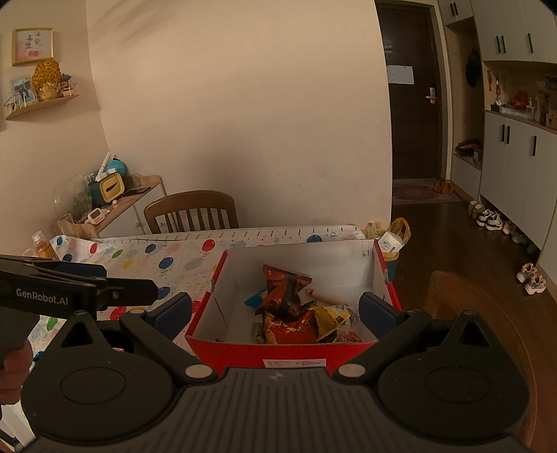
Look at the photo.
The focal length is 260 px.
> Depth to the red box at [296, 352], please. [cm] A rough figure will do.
28 cm
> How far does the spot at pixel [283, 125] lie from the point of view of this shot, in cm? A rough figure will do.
116 cm
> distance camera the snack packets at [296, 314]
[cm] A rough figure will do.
38 cm
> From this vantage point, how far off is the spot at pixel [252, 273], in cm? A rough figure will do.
48 cm
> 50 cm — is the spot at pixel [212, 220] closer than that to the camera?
no
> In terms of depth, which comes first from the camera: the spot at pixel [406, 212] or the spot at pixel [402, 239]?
the spot at pixel [402, 239]
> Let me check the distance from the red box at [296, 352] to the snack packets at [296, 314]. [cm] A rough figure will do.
11 cm
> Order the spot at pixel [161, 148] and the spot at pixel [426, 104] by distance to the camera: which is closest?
the spot at pixel [161, 148]
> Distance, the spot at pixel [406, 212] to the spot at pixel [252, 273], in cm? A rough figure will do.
208 cm
